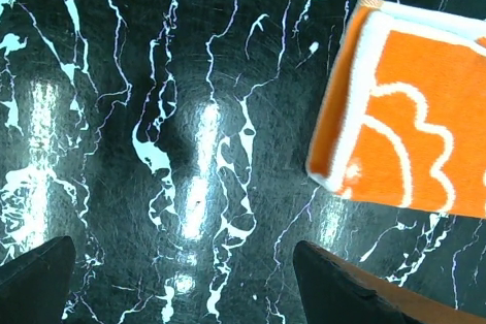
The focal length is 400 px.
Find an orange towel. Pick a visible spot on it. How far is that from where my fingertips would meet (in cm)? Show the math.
Where the fingertips would meet: at (184, 249), depth ≈ 14.9 cm
Orange towel: at (416, 131), depth ≈ 26.4 cm
Ahead = object depth - fingertip depth = 26.4 - 14.9 = 11.5 cm
Right of the fingertips ≈ 15.2 cm
Down from the fingertips ≈ -6.2 cm
Straight-line distance = sqrt(ahead^2 + right^2 + down^2) = sqrt(11.5^2 + 15.2^2 + (-6.2)^2) = 20.0 cm
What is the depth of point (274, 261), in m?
0.290
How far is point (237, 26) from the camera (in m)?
0.241
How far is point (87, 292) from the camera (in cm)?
27.6
